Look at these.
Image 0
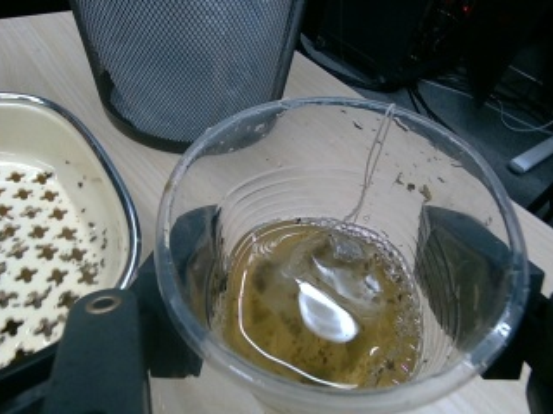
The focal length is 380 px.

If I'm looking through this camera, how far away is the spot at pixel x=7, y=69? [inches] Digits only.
15.9
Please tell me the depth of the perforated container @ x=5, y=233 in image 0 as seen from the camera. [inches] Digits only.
6.2
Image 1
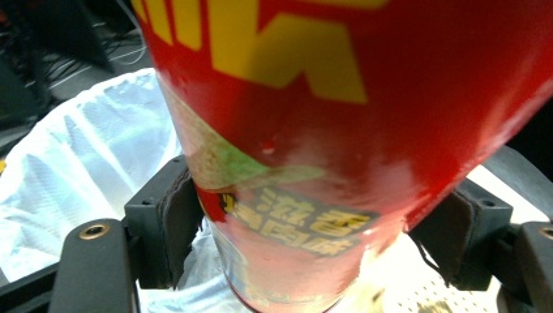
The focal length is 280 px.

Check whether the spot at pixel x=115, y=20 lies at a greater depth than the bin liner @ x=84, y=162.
Yes.
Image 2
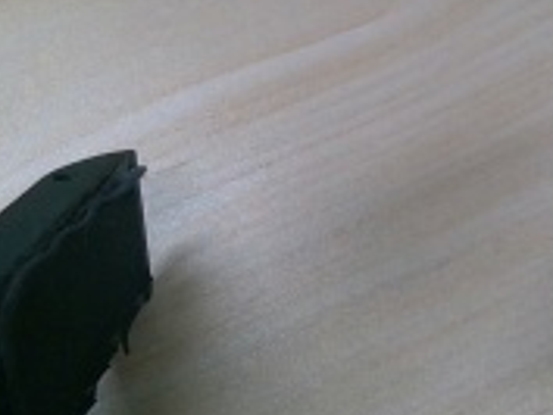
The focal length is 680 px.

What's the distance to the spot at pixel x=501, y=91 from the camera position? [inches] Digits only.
4.5
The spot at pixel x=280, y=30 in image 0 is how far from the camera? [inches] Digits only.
12.0
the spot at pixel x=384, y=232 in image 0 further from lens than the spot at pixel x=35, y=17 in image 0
No.
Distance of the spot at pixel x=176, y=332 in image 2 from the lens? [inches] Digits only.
4.1
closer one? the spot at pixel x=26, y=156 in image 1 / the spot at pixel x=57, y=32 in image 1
spot at pixel x=26, y=156 in image 1
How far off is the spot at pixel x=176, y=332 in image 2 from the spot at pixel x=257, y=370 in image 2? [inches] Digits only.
0.5
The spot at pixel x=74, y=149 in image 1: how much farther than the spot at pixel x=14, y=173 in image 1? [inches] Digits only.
2.1
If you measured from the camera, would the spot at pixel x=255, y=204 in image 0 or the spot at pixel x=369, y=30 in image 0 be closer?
spot at pixel x=255, y=204 in image 0
